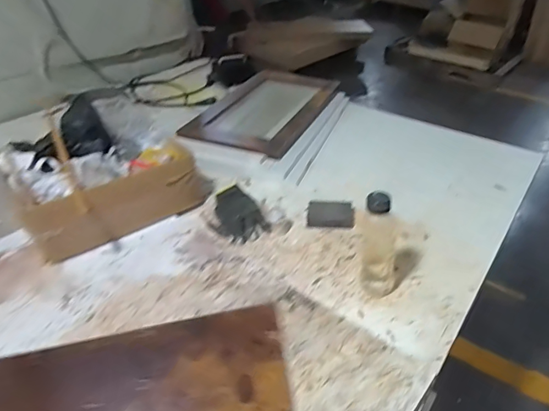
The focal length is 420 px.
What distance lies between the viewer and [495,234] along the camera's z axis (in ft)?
2.80

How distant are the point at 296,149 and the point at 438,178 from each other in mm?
397

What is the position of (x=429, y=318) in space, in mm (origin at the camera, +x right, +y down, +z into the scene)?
(273, 197, 684)

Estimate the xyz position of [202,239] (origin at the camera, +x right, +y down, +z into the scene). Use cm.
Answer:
(-14.1, 7.2, 90.6)

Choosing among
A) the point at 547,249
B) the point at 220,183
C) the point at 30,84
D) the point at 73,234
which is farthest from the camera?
the point at 547,249

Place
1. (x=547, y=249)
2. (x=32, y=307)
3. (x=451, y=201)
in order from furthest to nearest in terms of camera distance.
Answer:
(x=547, y=249), (x=451, y=201), (x=32, y=307)

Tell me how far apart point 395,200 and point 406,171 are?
0.447ft

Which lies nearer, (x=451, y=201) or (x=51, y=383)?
(x=51, y=383)

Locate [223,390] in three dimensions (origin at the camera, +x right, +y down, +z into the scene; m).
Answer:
(-0.037, 0.143, 0.328)

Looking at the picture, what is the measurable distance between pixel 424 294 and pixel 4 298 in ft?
2.44

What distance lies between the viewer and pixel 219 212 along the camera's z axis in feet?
3.22

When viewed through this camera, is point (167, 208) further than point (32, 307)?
Yes

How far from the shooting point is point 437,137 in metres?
1.23

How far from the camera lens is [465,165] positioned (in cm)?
109.8

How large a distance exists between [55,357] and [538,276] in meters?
2.37

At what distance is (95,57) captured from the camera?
62.80 inches

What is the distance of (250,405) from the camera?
331 millimetres

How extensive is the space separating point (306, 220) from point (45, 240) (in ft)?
1.64

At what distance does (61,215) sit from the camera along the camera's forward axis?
84.7 centimetres

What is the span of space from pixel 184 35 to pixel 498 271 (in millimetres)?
1954

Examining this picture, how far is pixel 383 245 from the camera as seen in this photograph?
713 millimetres

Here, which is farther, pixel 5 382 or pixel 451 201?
pixel 451 201

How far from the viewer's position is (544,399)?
1.27m
